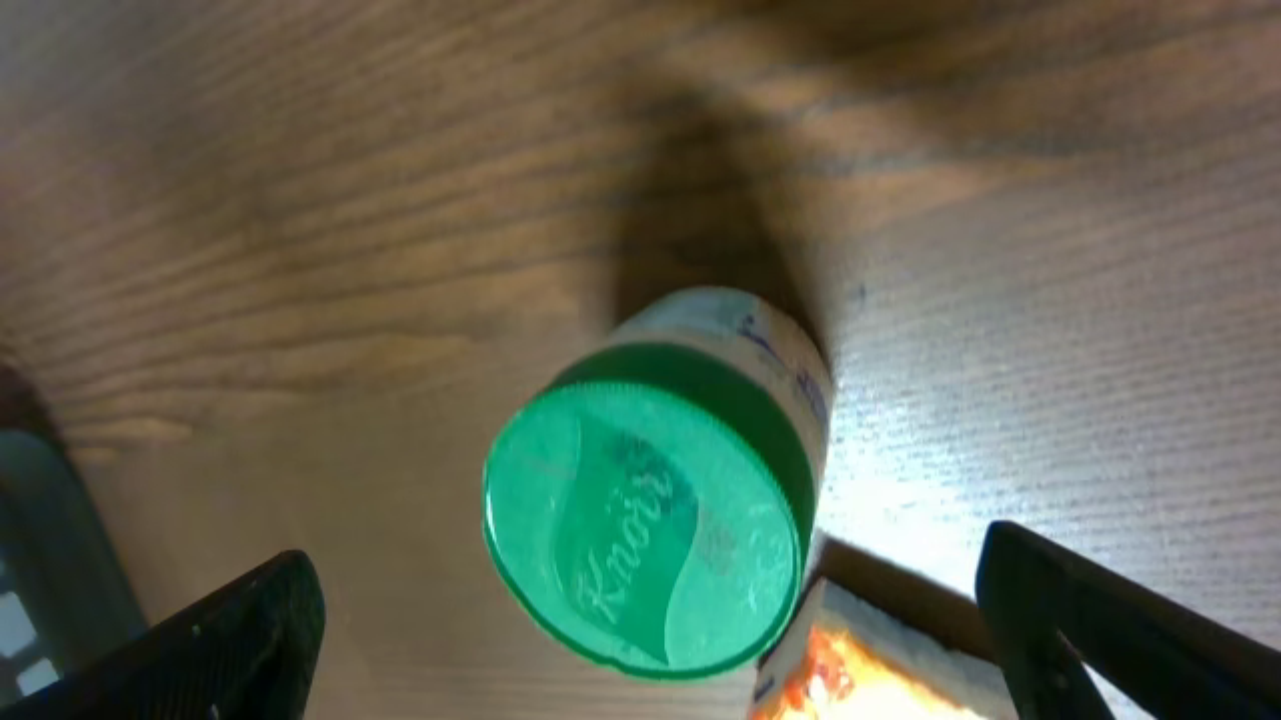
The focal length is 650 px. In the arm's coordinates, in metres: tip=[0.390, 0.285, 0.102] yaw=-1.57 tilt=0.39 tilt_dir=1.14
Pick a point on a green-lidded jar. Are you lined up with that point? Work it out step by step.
Green-lidded jar: at (655, 461)
Going straight down, the gripper lands at: (684, 513)
Gap right in the image: about -0.006 m
Gap up in the image: about 0.009 m
Image right, in the arm's axes = (cos(yaw), sin(yaw)) = (cos(-1.57), sin(-1.57)) = (0.001, -1.000)
Image up, in the arm's axes = (-sin(yaw), cos(yaw)) = (1.000, 0.001)
Move = gap right * image right + gap up * image up = -0.006 * (0.001, -1.000) + 0.009 * (1.000, 0.001) = (0.009, 0.006) m
Goal = tip + move = (0.390, 0.285) + (0.009, 0.006) = (0.399, 0.291) m
Distance to move = sqrt(0.009^2 + 0.006^2) = 0.011 m
Lined up (within 0.02 m)? 0.011 < 0.02, so yes
